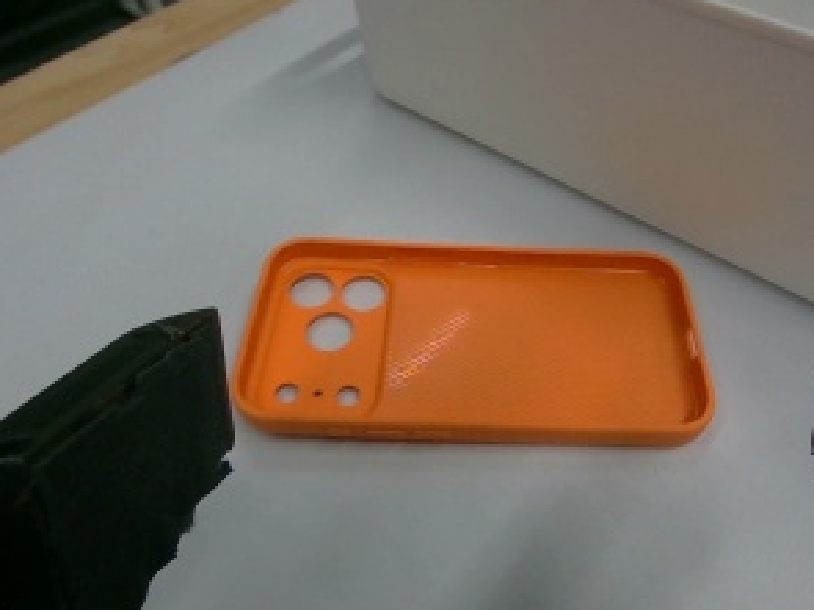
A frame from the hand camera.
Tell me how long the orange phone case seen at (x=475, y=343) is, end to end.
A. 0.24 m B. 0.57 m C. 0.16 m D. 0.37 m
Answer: C
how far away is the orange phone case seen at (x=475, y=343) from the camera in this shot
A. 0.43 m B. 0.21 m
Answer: B
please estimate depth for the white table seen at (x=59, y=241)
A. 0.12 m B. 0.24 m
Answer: B
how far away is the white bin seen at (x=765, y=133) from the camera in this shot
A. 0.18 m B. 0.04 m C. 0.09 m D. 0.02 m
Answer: A
